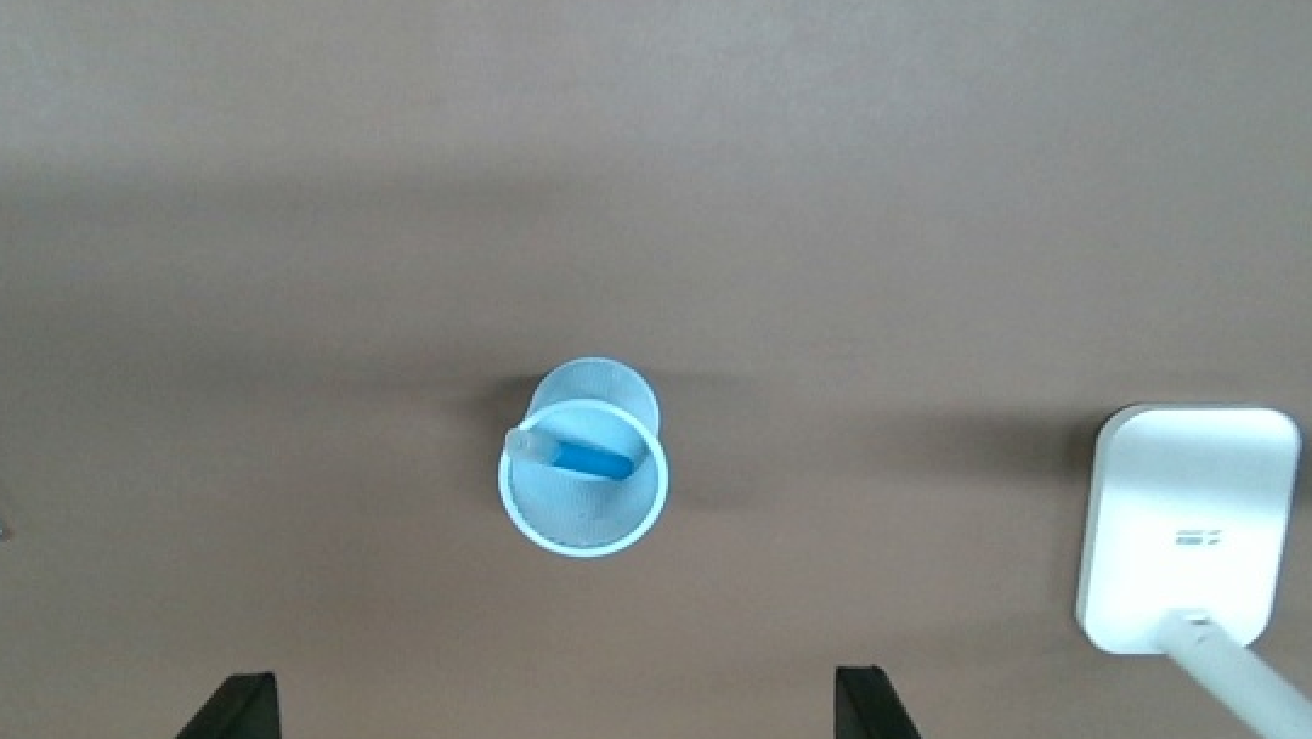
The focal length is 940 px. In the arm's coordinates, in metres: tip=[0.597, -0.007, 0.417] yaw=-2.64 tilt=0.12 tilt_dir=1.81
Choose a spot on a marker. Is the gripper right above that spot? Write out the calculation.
Marker: at (594, 455)
Where the gripper would land: (615, 282)
Gap right in the picture ≈ -0.015 m
Gap up in the picture ≈ -0.106 m
Picture right, in the arm's axes = (cos(yaw), sin(yaw)) = (cos(-2.64), sin(-2.64)) = (-0.877, -0.481)
Picture up, in the arm's axes = (-sin(yaw), cos(yaw)) = (0.481, -0.877)
Move = gap right × picture right + gap up × picture up = -0.015 × (-0.877, -0.481) + (-0.106) × (0.481, -0.877) = (-0.038, 0.100) m
Target = tip + move = (0.597, -0.007) + (-0.038, 0.100) = (0.559, 0.093) m
Distance to move = √((-0.038)² + 0.100²) = 0.107 m
Lined up (within 0.02 m)? 0.107 ≥ 0.02, so no
